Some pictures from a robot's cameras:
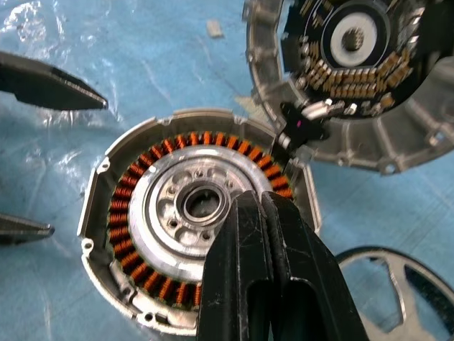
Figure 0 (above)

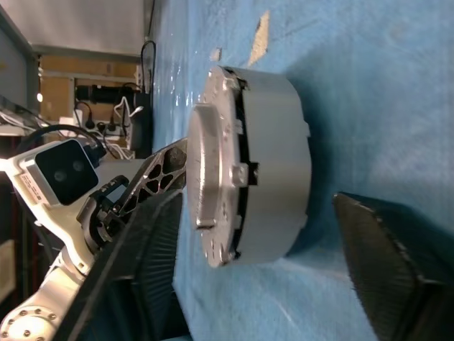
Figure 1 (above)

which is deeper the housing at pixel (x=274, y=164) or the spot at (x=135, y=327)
The housing at pixel (x=274, y=164).
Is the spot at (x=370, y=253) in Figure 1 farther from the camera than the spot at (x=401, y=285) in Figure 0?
No.
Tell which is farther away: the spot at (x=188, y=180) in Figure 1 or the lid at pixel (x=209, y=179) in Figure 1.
The spot at (x=188, y=180) in Figure 1.
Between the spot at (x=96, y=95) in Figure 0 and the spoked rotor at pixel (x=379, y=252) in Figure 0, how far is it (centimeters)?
About 15.4 centimetres.
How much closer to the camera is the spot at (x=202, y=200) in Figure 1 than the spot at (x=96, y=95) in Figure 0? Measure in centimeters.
5.1 centimetres.
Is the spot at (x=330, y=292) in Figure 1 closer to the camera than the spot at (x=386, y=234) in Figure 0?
Yes.
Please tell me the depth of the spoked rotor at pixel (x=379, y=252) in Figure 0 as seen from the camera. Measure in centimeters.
About 10.6 centimetres.
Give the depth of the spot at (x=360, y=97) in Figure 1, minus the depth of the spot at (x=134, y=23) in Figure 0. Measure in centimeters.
-13.0 centimetres.
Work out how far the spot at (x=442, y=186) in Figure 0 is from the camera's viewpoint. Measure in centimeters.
About 15.9 centimetres.
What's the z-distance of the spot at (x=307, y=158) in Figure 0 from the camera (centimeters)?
About 11.6 centimetres.
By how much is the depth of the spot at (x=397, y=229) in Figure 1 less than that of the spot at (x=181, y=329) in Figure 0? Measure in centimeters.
2.5 centimetres.
